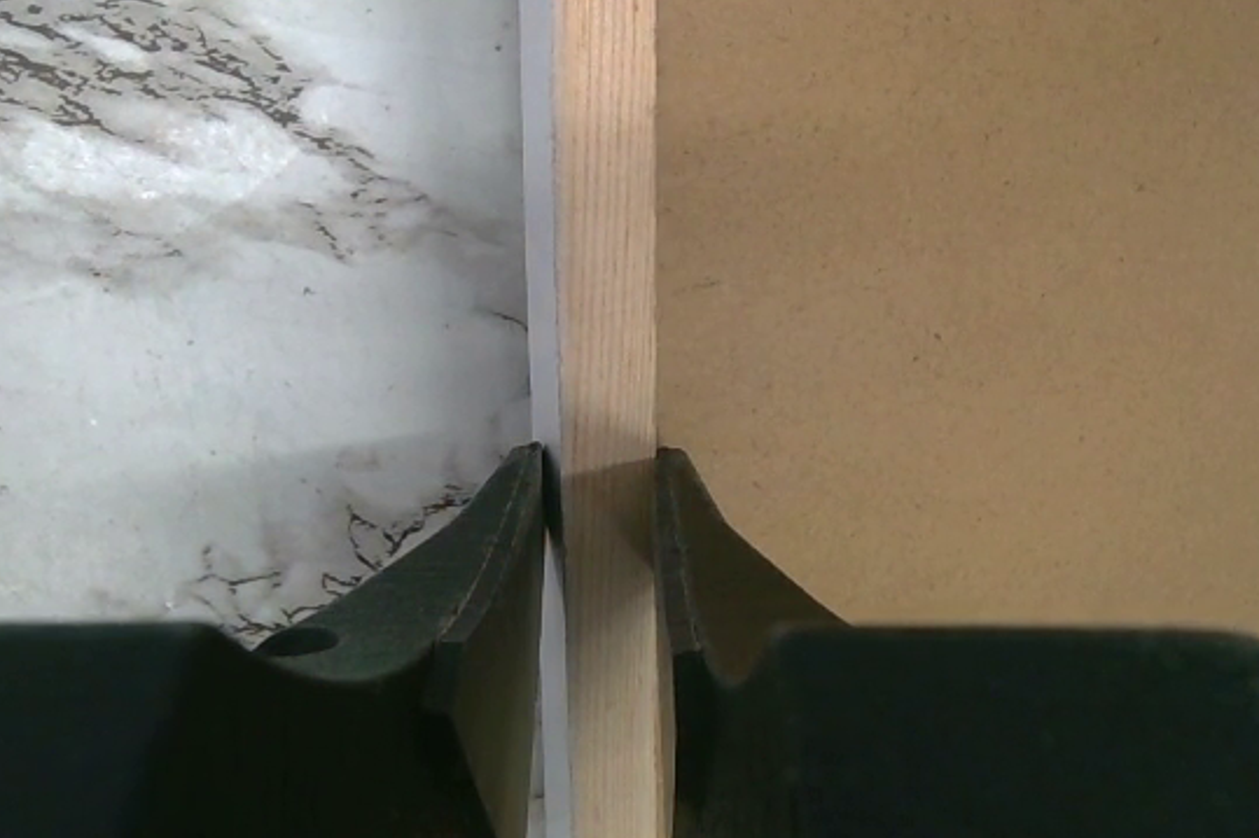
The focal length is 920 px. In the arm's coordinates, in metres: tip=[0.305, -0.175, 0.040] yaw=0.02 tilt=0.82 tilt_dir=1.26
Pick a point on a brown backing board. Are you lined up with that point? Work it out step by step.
Brown backing board: pixel (1021, 57)
Spot straight below the gripper: (601, 470)
Gap right in the image ~ 0.073 m
Gap up in the image ~ 0.070 m
Image right, in the arm's axes = (cos(yaw), sin(yaw)) = (cos(0.02), sin(0.02)) = (1.000, 0.020)
Image up, in the arm's axes = (-sin(yaw), cos(yaw)) = (-0.020, 1.000)
Move = gap right * image right + gap up * image up = 0.073 * (1.000, 0.020) + 0.070 * (-0.020, 1.000) = (0.072, 0.071) m
Goal = tip + move = (0.305, -0.175) + (0.072, 0.071) = (0.377, -0.104) m
Length of the move = sqrt(0.072**2 + 0.071**2) = 0.101 m
Lined up (within 0.02 m)? 0.101 >= 0.02, so no
